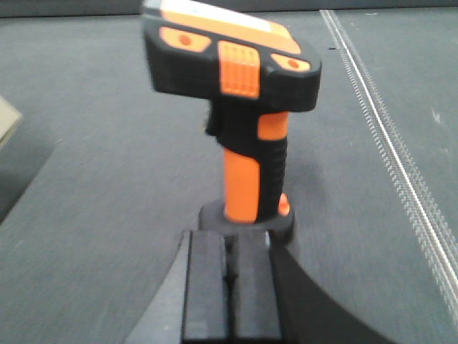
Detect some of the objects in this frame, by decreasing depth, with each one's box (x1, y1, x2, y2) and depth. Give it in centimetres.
1. beige box: [0, 97, 22, 149], 35.0 cm
2. orange and black scanner: [142, 0, 321, 229], 17.9 cm

